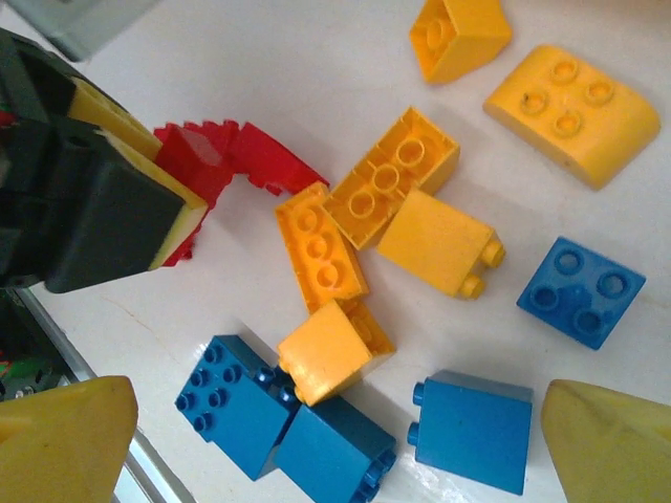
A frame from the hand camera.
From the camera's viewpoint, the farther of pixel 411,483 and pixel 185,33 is pixel 185,33.
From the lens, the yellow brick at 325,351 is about 181 mm away.
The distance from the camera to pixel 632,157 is 163 mm.
